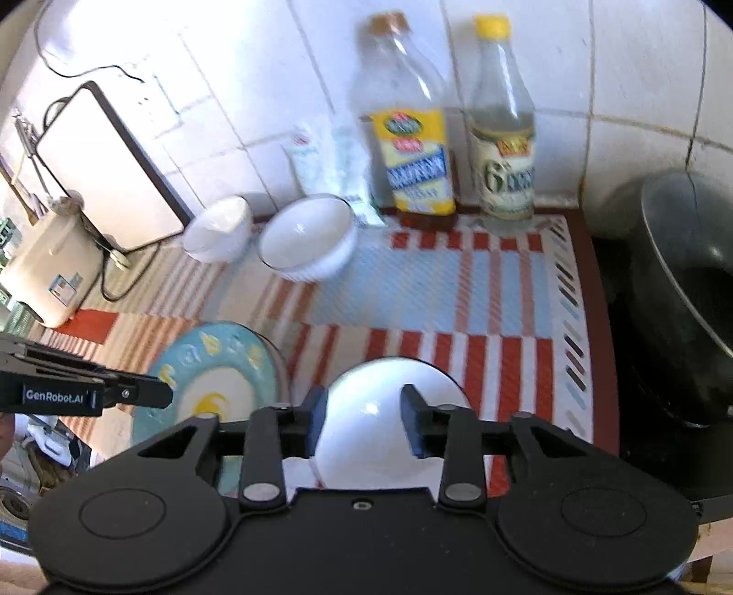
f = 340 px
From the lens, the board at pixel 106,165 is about 0.454 meters away.
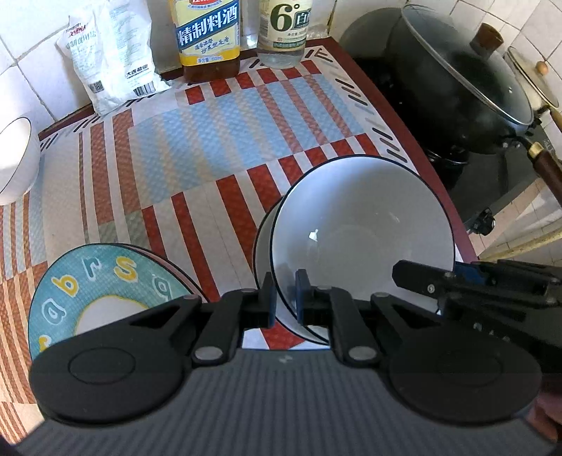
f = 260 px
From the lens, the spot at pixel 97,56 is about 0.197 meters away.
